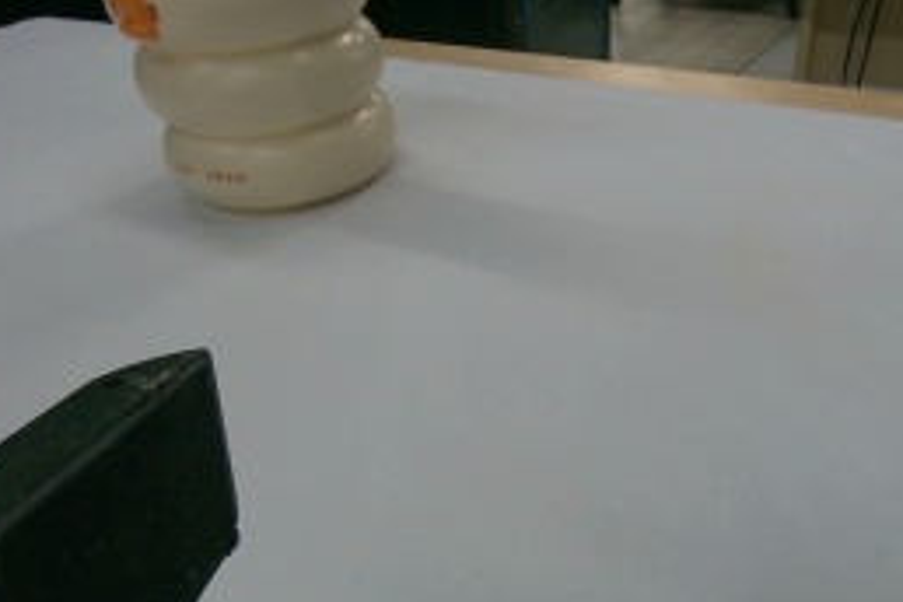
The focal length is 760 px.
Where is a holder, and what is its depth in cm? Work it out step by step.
Pixel: (267, 99)
Endpoints: (138, 89), (379, 89)
Size in the image = 379 - 138 = 241 px
Physical size ≈ 9.5 cm
Depth = focal length · physical size / size in the image = 760 · 9.5 / 241 = 30.0 cm
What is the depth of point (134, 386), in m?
0.077
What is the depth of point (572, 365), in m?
0.235
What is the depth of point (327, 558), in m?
0.182
